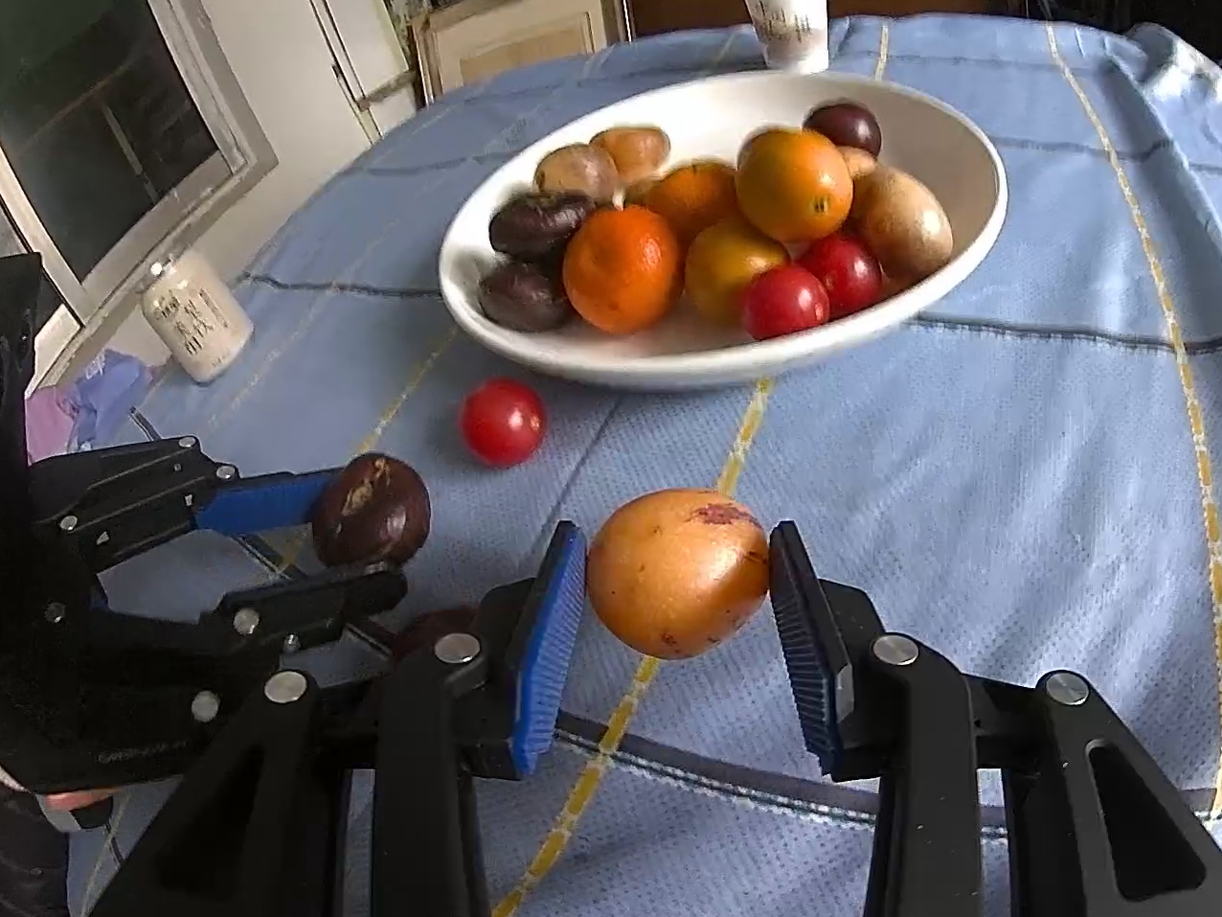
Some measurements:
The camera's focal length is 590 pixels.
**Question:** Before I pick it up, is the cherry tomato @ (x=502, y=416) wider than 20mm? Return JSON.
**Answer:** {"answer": true}

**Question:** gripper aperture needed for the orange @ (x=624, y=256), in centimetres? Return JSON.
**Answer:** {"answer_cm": 4.3}

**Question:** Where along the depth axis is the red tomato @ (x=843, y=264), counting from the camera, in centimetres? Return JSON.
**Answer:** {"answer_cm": 18.2}

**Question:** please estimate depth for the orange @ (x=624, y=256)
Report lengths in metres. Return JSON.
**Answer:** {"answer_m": 0.198}

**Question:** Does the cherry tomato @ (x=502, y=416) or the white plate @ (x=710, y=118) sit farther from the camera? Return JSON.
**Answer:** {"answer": "white plate"}

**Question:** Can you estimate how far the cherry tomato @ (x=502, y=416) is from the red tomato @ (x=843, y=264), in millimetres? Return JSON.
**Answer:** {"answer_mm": 122}

